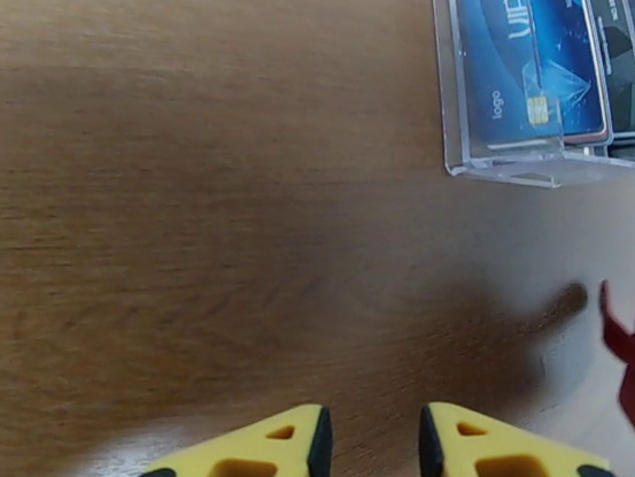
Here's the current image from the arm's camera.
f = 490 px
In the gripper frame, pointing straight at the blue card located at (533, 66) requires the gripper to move up.
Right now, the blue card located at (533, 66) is 5.9 inches from the gripper tips.
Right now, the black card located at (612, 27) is 7.6 inches from the gripper tips.
